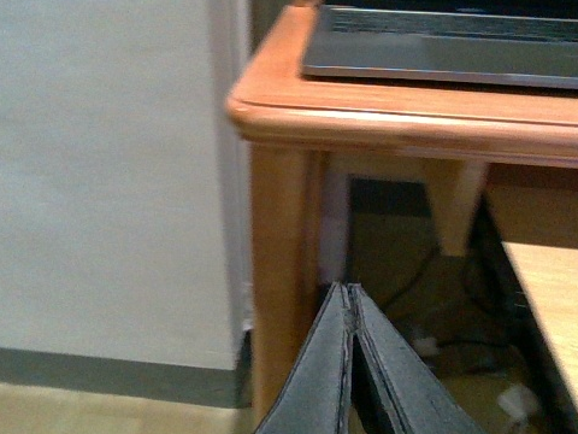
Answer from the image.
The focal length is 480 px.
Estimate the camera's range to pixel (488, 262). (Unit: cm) 31
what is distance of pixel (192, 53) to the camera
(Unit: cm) 58
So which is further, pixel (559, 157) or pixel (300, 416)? pixel (559, 157)
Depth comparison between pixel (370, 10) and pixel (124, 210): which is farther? pixel (124, 210)
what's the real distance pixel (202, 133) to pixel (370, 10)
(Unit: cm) 27
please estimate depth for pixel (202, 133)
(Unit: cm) 64
